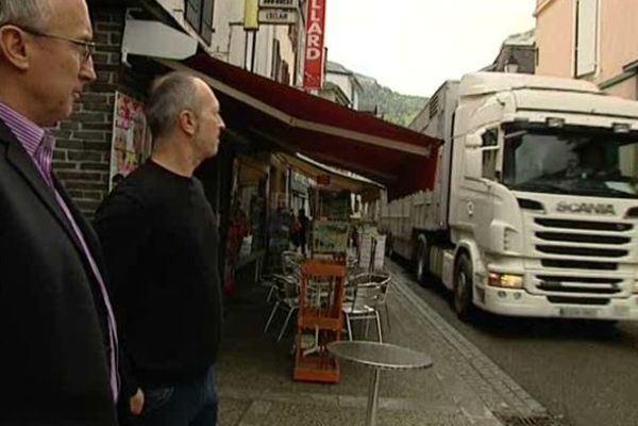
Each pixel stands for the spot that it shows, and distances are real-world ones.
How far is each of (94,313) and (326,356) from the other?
17.0ft

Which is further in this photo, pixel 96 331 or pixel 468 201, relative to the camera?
pixel 468 201

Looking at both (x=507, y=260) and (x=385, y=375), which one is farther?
(x=507, y=260)

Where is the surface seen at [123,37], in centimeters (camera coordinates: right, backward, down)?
(-158, -549, -142)

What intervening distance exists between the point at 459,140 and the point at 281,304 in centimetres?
501

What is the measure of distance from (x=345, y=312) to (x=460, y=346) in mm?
1971

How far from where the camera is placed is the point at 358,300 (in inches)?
303

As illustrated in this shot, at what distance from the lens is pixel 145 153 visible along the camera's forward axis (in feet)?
20.5

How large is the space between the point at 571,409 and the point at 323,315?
2.35 meters

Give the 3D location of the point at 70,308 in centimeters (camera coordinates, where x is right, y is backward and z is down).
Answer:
(-49, -133, 19)

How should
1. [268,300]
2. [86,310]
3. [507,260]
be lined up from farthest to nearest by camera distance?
[268,300]
[507,260]
[86,310]

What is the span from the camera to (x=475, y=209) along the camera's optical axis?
9922 mm

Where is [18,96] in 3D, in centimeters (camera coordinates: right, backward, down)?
(-65, -148, -25)

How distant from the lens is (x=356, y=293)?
300 inches

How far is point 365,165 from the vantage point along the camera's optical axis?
388 inches

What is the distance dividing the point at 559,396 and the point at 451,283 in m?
4.98

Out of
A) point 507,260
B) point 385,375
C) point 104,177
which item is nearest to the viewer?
point 104,177

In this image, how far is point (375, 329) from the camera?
9195 millimetres

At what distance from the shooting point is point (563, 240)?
887cm

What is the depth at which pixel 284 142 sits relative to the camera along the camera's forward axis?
32.1 feet

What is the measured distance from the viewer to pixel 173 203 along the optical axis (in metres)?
2.35

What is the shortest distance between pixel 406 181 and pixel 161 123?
5.90m

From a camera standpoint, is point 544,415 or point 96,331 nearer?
point 96,331
